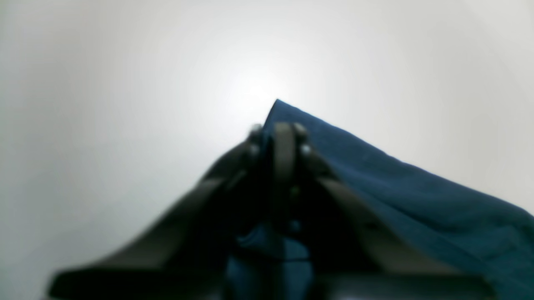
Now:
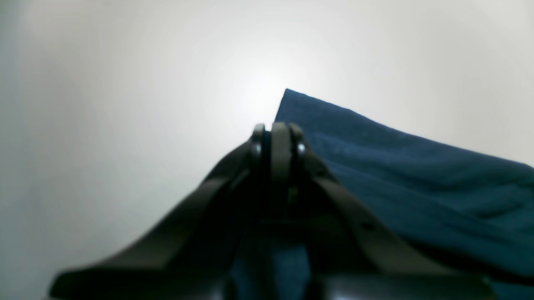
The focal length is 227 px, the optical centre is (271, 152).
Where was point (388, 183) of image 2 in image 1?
hidden
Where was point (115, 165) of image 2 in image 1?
[32, 189]
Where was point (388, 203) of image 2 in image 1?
hidden
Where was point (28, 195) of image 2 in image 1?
out of view
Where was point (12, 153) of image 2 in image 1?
out of view
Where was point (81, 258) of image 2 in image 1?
out of view
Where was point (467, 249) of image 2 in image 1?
out of view
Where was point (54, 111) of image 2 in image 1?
out of view
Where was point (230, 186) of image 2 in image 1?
on the gripper
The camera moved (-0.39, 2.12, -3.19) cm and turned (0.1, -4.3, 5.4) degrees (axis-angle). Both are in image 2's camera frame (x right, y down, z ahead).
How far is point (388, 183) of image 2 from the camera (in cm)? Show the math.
Match in image 1: hidden, so can't triangulate
Depth ≈ 16.3 cm
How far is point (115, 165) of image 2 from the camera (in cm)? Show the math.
Match in image 1: (32, 189)
Lens distortion: too large to triangulate
Depth ≈ 15.2 cm
